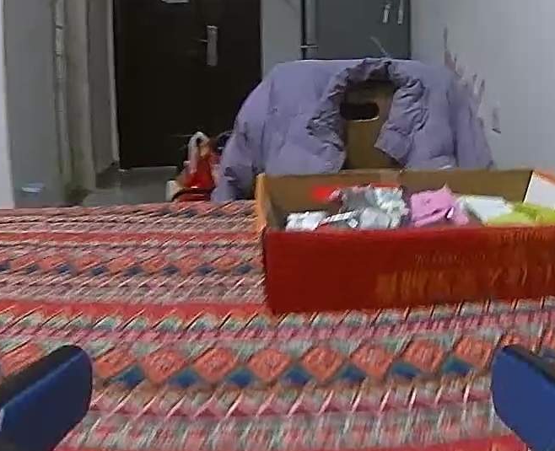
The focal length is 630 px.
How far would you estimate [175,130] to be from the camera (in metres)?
4.83

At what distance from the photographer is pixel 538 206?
1.966 feet

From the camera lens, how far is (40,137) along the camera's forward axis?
321.0 cm

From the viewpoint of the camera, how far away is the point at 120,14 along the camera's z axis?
4.60 m

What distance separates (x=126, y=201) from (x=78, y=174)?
45.2 cm

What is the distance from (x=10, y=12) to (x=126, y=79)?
82.17 inches

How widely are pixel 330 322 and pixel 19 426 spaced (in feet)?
1.24

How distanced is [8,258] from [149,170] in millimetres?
4198

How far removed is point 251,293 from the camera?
1.739 feet

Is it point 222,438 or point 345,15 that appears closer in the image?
point 222,438

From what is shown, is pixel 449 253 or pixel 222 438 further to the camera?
pixel 449 253

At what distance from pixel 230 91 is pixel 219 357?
4520 mm

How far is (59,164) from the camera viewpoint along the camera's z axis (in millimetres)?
3563

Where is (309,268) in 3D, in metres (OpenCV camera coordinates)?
(0.024, 0.032, 0.475)

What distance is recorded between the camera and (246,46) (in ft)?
15.47

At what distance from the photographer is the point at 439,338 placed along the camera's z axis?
1.436ft

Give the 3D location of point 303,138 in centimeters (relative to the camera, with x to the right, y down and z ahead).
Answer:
(5.7, -19.3, 139.0)

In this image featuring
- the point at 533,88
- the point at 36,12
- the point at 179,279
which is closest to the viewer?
the point at 179,279

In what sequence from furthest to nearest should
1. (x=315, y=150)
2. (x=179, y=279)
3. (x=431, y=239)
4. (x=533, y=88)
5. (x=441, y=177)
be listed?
(x=533, y=88) > (x=315, y=150) > (x=441, y=177) > (x=179, y=279) > (x=431, y=239)

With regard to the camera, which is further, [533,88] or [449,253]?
[533,88]

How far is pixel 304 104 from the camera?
1.39 m

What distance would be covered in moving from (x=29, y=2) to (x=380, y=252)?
301.1 centimetres

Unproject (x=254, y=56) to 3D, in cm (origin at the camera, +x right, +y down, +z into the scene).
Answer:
(-18.2, -130.1, 473.0)
